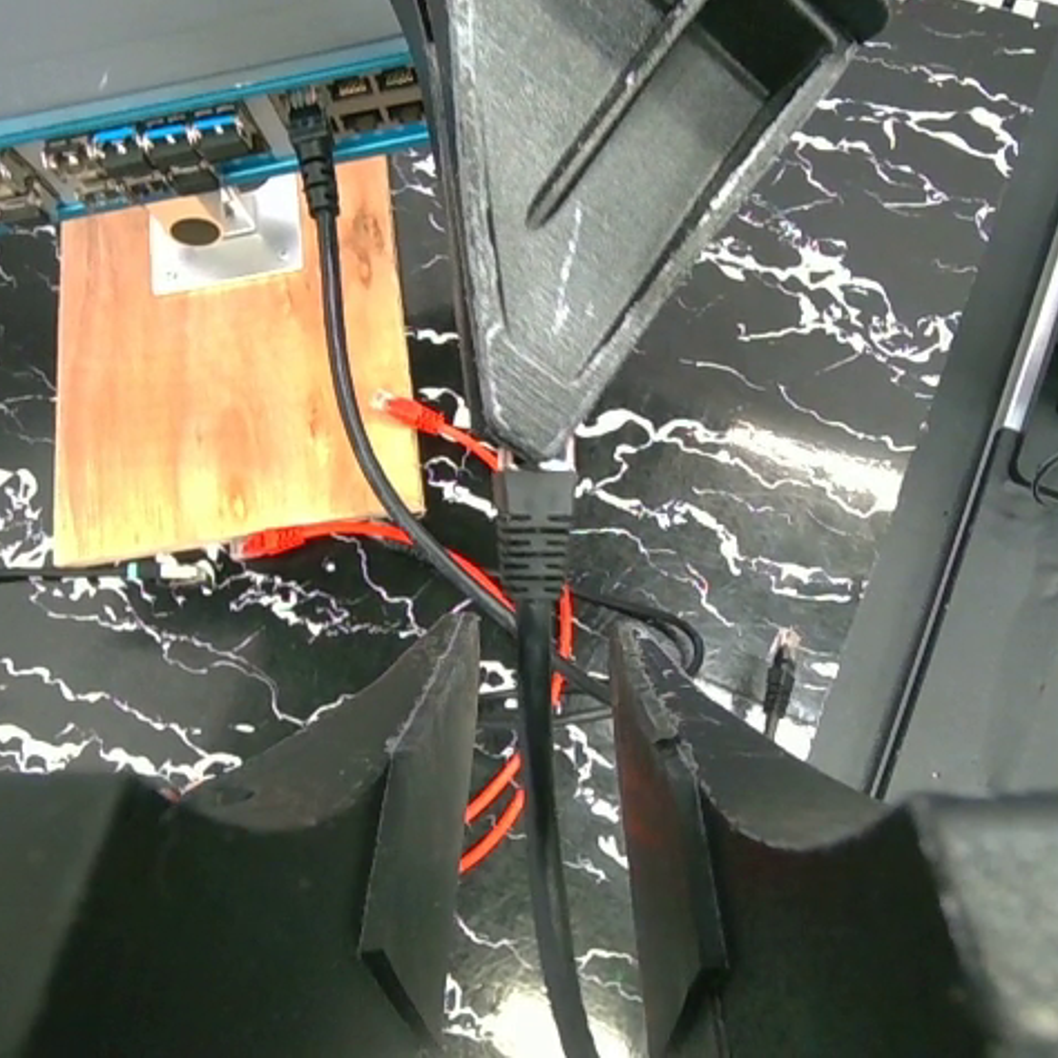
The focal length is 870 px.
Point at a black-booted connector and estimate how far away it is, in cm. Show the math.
Pixel: (534, 498)
Edge pixels: (534, 469), (534, 599)
Size in the image = 599 - 469 = 130 px
Physical size ≈ 2.1 cm
Depth = focal length × physical size / size in the image = 870 × 2.1 / 130 = 14.1 cm
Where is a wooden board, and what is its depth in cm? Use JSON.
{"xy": [197, 411], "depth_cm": 53.4}
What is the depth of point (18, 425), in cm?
55.2
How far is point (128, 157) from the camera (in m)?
0.25
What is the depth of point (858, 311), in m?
0.54
